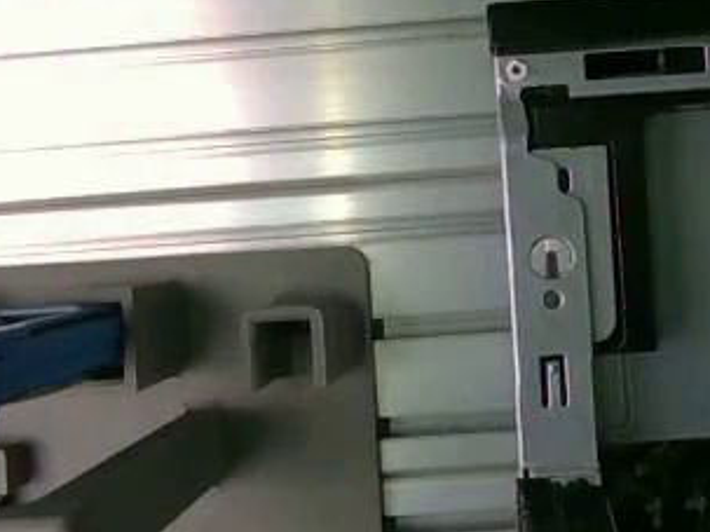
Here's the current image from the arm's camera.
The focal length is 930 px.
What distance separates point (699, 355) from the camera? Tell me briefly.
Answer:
Roughly 8.2 inches from the viewpoint.
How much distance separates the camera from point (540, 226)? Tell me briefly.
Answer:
It's roughly 7.8 inches from the lens.
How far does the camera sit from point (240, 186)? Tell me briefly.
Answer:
It's about 15.3 inches away.
